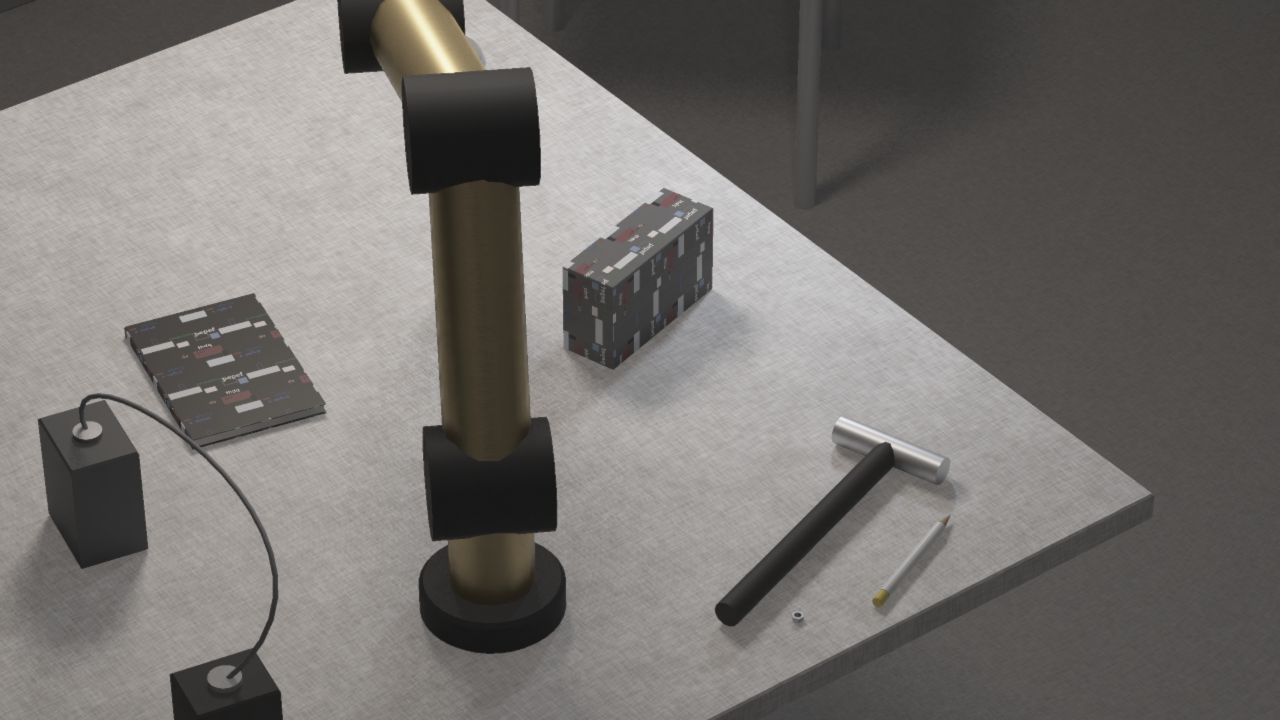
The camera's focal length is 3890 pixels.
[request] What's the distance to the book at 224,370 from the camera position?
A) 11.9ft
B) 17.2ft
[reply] A) 11.9ft
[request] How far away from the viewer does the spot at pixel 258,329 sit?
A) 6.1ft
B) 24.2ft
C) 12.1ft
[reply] C) 12.1ft
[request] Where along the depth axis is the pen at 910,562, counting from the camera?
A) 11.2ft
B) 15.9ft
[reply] A) 11.2ft
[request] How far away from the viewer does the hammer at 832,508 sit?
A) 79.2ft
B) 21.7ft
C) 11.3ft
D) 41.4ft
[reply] C) 11.3ft
